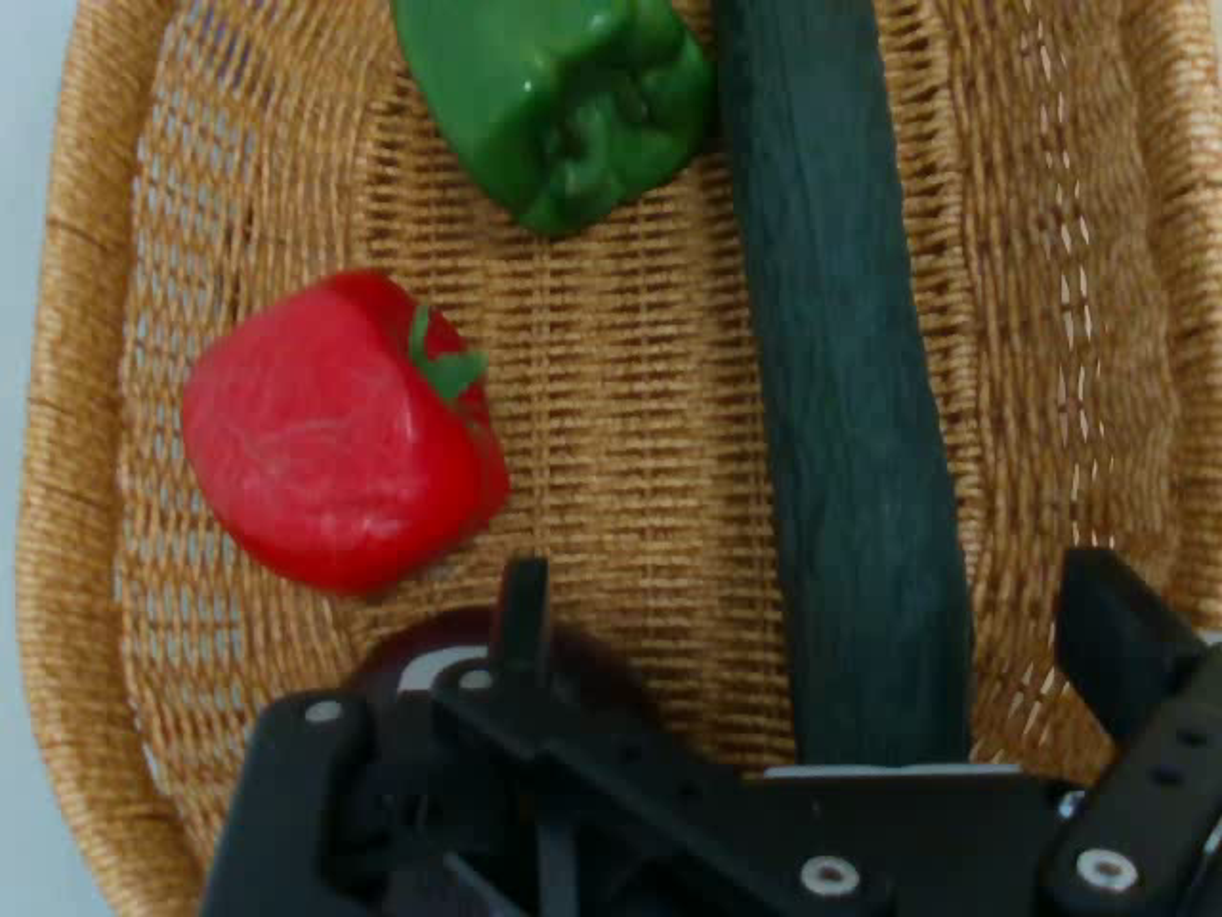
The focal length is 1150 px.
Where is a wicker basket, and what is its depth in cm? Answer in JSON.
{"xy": [1070, 287], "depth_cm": 25.8}
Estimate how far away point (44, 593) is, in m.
0.265
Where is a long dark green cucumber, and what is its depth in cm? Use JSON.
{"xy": [850, 440], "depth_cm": 22.2}
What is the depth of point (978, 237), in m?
0.281
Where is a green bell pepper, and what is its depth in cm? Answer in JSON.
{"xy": [558, 86], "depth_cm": 26.9}
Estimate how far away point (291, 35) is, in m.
0.337
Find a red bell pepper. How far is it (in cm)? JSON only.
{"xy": [340, 461], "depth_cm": 25.7}
